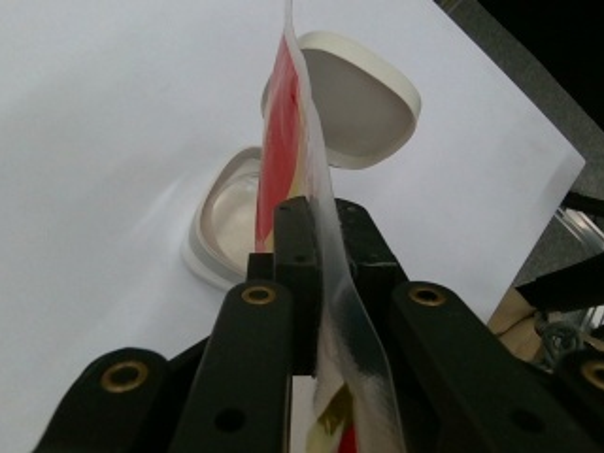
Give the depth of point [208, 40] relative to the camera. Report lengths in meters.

Around 0.346 meters.

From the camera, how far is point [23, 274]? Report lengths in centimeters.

It's roughly 26.7 centimeters from the lens.

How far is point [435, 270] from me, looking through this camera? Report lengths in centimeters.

Roughly 37.5 centimeters.

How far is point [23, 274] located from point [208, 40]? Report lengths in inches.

Straight line: 9.3 inches.

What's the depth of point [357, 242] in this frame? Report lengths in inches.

3.8 inches from the camera.

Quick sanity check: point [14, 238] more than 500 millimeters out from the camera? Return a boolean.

False

